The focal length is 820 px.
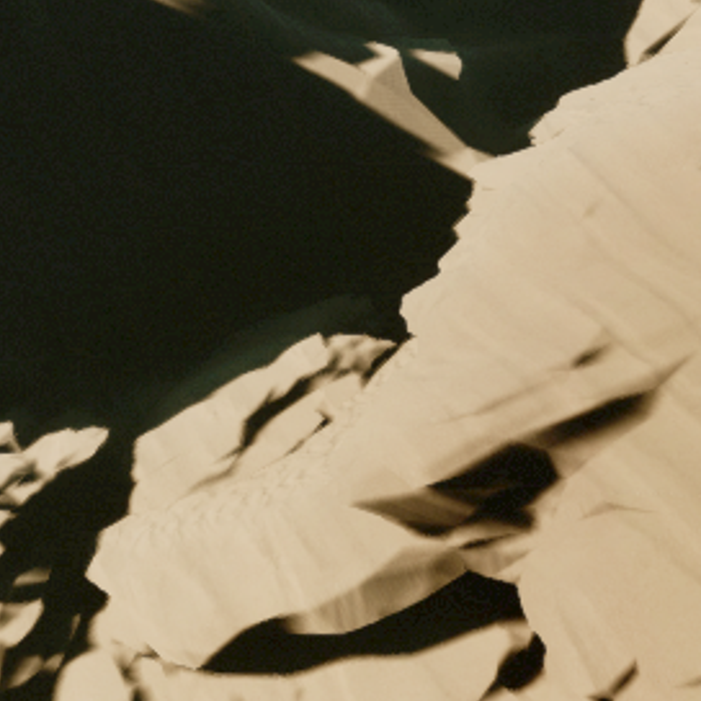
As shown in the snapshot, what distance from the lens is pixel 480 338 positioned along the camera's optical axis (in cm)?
1139

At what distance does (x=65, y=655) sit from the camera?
1109cm

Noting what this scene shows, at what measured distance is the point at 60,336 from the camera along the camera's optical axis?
17182 millimetres

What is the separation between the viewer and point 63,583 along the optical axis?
12.4 metres

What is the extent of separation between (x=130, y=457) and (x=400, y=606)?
20.7 ft

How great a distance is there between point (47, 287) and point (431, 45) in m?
10.5

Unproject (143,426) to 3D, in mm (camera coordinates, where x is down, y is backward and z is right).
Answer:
(1428, -15138, -3914)

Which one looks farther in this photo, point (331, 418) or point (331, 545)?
point (331, 418)

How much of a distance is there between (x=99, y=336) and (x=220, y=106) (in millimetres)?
5530

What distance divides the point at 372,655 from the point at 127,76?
12813 millimetres

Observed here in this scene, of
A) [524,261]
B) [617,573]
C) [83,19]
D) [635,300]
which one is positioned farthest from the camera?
[83,19]

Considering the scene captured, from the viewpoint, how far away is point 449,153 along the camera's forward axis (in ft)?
58.5

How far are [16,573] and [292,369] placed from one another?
5.52 meters

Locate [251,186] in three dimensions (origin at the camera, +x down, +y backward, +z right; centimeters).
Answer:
(-347, -1750, -217)

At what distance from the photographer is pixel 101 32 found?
17.2 meters

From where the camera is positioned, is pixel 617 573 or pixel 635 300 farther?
pixel 635 300

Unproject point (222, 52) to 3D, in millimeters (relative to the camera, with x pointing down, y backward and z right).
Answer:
(-6314, -17498, -2772)

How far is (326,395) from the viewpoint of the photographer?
1423cm

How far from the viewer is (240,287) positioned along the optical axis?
1763 centimetres

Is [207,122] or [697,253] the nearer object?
[697,253]

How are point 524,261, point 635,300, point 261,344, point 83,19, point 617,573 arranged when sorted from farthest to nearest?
1. point 83,19
2. point 261,344
3. point 524,261
4. point 635,300
5. point 617,573

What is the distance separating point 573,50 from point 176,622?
17.1 meters

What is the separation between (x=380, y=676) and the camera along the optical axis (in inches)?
405
